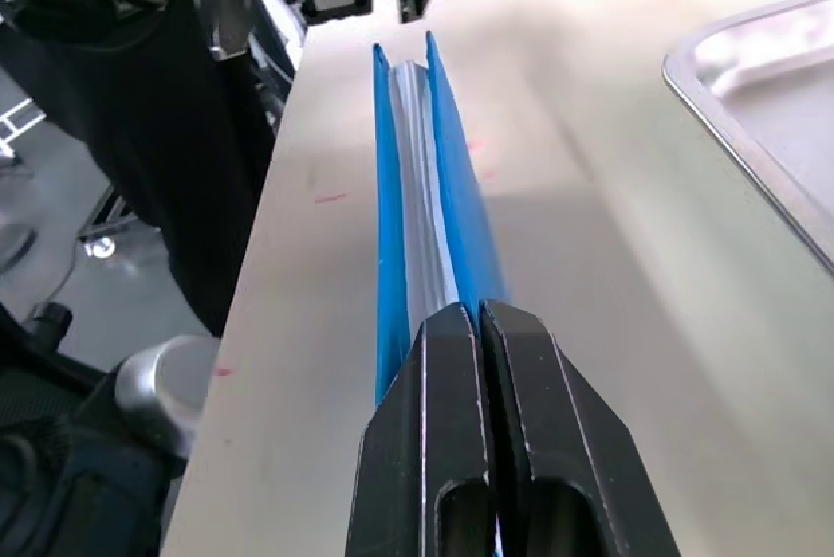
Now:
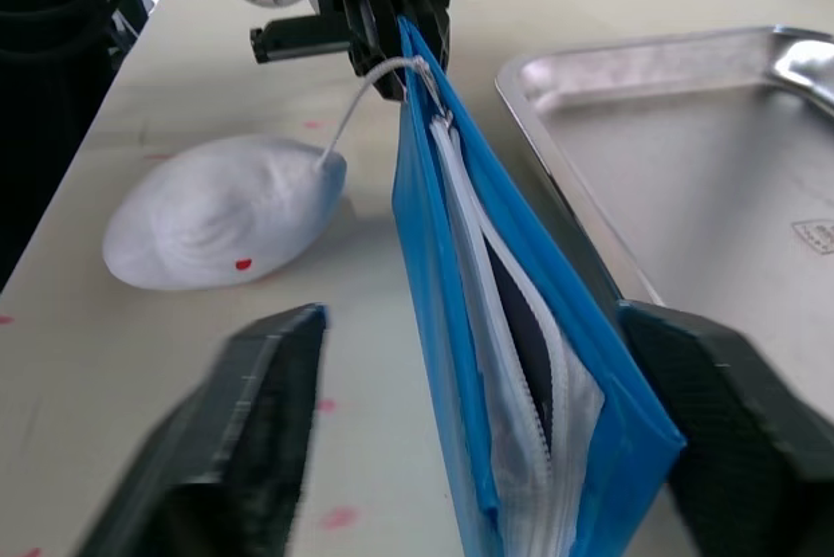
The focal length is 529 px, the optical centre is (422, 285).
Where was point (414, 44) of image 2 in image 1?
moved
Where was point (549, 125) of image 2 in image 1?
[732, 108]
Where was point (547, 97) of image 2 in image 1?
[725, 77]
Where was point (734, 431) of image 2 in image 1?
on the gripper
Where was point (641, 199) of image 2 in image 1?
out of view
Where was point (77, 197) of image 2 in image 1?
[265, 244]
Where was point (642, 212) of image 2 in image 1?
out of view
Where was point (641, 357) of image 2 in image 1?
on the gripper
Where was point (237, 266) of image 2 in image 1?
moved
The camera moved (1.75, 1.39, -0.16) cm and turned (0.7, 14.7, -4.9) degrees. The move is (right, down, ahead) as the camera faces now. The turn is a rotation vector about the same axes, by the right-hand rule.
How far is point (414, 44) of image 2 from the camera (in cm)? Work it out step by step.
Match in image 1: it moved, so can't triangulate
Estimated depth ≈ 16.6 cm
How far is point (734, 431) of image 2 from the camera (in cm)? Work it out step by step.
Match in image 1: it moves with the camera, so can't triangulate
Estimated depth ≈ 6.5 cm
